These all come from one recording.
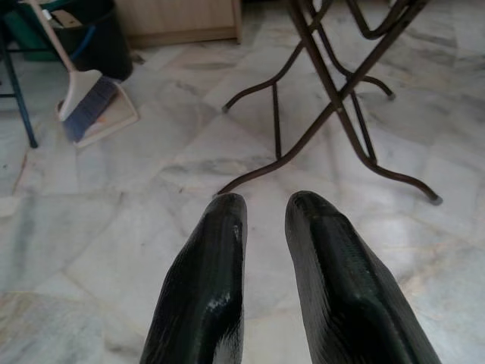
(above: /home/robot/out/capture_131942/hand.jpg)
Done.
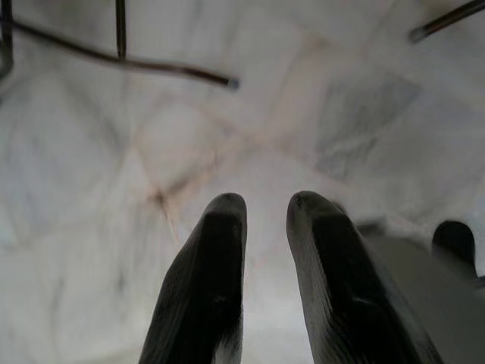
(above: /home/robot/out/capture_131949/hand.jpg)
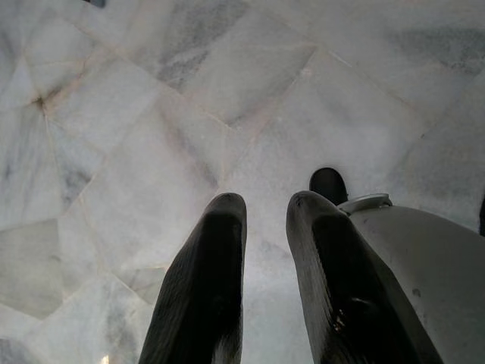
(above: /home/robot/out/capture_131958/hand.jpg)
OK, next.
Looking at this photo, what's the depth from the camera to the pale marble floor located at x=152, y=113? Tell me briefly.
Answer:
About 747 mm.
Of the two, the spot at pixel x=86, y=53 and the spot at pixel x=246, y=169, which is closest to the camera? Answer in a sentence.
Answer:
It's the spot at pixel x=246, y=169.
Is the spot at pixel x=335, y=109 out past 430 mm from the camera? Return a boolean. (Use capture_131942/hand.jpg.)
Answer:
true
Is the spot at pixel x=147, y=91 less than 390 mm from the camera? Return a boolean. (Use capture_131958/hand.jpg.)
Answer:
false
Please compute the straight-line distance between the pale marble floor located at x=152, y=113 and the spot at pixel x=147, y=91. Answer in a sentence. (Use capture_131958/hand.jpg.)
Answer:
I'd say 59 mm.
